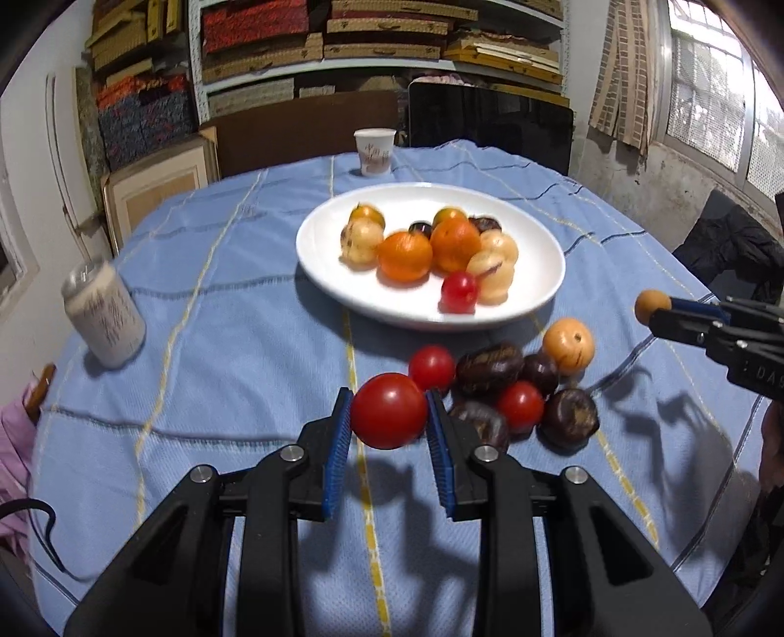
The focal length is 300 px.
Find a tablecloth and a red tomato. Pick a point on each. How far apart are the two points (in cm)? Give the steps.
Tablecloth: pixel (221, 293), depth ≈ 26.4 cm
Red tomato: pixel (389, 410), depth ≈ 10.3 cm
Difference across the image ≈ 17.4 cm
Depth difference = 26.4 − 10.3 = 16.1 cm
Total distance = √(difference across the image² + depth difference²) = √(17.4² + 16.1²) = 23.7 cm
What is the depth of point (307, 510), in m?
0.061
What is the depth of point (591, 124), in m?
1.085
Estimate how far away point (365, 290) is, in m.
0.248
